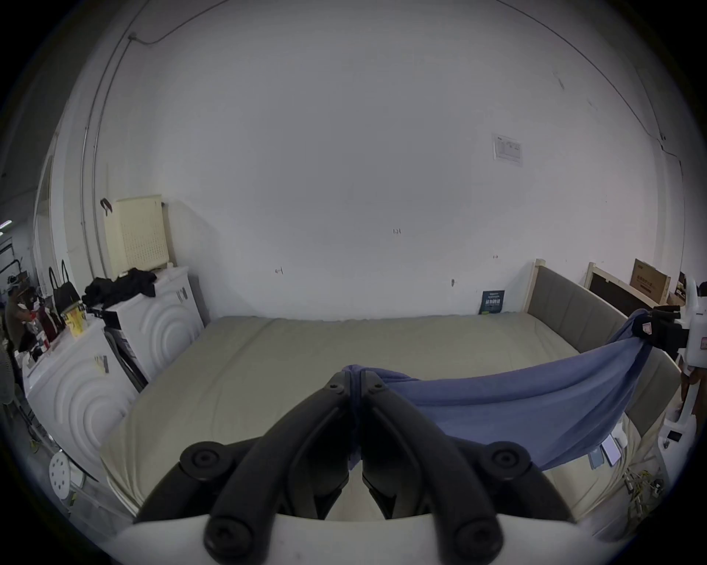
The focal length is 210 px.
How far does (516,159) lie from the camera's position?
0.827 metres

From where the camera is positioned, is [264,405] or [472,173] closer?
[264,405]

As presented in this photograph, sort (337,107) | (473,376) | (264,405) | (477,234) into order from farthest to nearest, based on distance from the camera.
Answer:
(477,234)
(337,107)
(473,376)
(264,405)

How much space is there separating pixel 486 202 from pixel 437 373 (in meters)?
0.914

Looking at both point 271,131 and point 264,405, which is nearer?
point 264,405

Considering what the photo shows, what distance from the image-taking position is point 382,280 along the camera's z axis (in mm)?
1131

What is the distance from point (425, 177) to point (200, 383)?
4.553 ft

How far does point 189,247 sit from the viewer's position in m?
1.101

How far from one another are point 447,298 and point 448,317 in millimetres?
116

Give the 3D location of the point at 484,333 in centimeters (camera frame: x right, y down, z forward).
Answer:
(67.3, 26.0, 93.1)

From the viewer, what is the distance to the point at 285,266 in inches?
44.27

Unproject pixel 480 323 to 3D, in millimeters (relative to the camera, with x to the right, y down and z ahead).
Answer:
(705, 226, 1016)

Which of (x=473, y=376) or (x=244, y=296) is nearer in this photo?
(x=473, y=376)

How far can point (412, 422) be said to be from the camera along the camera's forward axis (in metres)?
0.062

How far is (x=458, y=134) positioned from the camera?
0.819m

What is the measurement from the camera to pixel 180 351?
35.25 inches

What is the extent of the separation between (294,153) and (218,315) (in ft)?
3.787

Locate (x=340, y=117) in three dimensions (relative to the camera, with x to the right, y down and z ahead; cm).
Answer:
(-6.7, -82.3, 82.7)

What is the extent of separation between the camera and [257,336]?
97.4 centimetres

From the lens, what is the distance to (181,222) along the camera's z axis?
1039mm

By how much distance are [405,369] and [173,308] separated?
1238mm

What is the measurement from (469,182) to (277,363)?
127.9 centimetres

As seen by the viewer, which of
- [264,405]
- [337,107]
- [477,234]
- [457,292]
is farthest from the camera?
[457,292]
